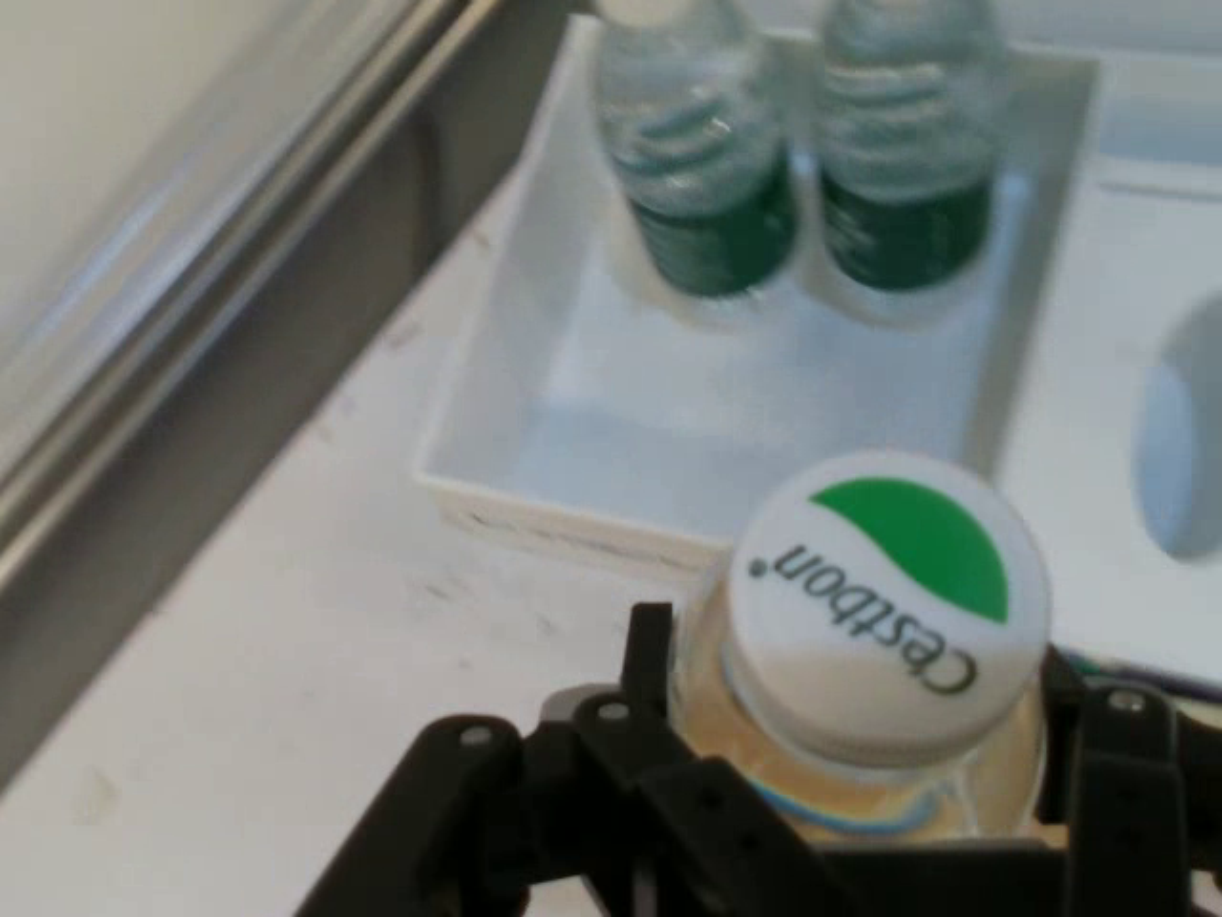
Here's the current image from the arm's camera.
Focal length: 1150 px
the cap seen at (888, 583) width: 4 cm
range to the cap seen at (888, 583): 14 cm
